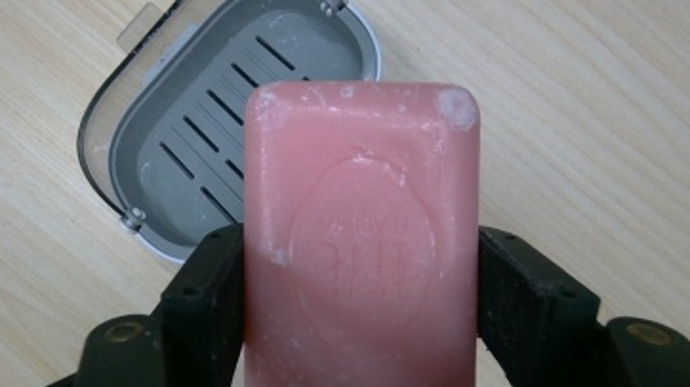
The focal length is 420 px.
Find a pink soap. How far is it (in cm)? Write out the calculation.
Pixel: (363, 147)
Endpoints: (244, 252), (477, 252)
Span in pixels = 477 - 244 = 233 px
True span ≈ 4.9 cm
Depth = focal length · true span / span in pixels = 420 · 4.9 / 233 = 8.8 cm
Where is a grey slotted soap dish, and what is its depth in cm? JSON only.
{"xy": [161, 138], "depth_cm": 19.5}
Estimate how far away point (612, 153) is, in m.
0.213
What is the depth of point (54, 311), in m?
0.232
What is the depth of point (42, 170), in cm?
22.6
